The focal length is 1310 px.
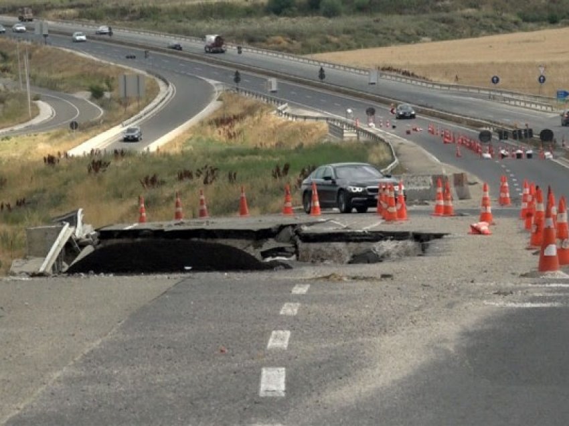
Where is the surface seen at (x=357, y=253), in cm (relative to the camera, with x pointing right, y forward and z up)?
(107, 1930, -60)

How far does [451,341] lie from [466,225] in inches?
489

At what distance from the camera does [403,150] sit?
53.7 metres

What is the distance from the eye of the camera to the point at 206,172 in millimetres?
43500

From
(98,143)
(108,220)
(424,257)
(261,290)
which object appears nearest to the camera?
(261,290)

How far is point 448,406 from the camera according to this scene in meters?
7.96

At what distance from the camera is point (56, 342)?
10.4m

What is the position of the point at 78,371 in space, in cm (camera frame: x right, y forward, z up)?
(-143, 914, -110)

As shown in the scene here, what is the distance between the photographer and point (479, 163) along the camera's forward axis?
50906 millimetres

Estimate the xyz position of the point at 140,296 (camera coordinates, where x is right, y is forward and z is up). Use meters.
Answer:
(-1.43, 13.10, -0.83)

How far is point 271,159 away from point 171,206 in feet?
44.6

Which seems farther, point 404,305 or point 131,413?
point 404,305

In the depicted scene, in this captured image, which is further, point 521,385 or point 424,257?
point 424,257

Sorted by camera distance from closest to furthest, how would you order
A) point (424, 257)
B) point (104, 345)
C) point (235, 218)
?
point (104, 345), point (424, 257), point (235, 218)

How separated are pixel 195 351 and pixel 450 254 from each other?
8.00m

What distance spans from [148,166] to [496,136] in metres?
22.6

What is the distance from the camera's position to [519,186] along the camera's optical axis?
39.3 m

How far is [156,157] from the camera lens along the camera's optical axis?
53969 millimetres

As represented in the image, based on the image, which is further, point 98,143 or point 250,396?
point 98,143

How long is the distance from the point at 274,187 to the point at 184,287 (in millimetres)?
24621

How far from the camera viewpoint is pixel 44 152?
67.5m

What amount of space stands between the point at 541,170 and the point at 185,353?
123 ft

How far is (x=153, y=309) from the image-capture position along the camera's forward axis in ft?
39.5
